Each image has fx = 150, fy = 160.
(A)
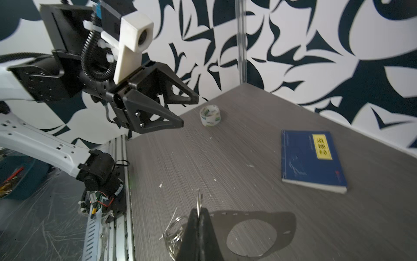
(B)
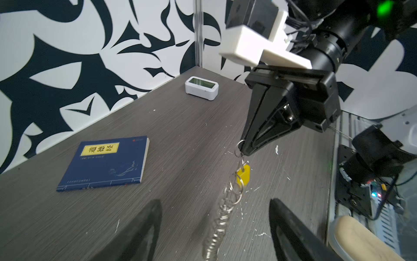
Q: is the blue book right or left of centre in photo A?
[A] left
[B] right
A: [B]
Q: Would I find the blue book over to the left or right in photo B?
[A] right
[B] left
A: [B]
